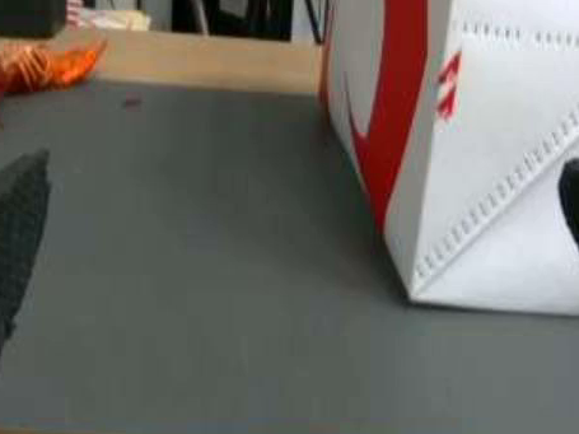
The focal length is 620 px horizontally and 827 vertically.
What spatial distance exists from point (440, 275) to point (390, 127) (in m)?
0.064

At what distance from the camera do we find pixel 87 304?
0.884ft

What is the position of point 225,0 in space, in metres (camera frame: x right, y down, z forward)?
(-0.288, -0.733, 2.729)

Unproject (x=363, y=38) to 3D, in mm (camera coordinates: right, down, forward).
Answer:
(43, -78, 359)

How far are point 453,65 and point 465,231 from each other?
0.056 metres

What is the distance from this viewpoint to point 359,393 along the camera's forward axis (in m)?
0.238

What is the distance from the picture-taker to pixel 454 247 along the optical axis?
0.917 feet

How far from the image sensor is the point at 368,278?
308mm

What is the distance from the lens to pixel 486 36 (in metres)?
0.257

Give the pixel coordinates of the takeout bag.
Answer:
(554,1)

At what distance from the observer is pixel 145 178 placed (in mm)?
389

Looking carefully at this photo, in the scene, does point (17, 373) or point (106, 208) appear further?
point (106, 208)

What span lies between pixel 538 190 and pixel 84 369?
199 millimetres

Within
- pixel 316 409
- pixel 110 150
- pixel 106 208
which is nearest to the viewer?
pixel 316 409

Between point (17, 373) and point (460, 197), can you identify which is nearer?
point (17, 373)

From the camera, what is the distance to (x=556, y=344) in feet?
0.899

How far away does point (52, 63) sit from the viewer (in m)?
0.544

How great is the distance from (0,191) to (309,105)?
0.471m
